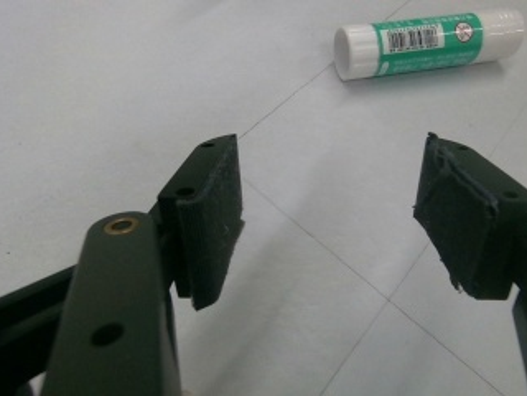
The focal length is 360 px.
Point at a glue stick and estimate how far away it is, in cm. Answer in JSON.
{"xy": [384, 48], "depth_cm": 16.7}
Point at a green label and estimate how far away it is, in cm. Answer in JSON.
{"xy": [438, 42], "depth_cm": 17.2}
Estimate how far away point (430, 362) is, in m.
0.126
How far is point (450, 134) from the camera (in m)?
0.174
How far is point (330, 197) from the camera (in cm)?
15.2
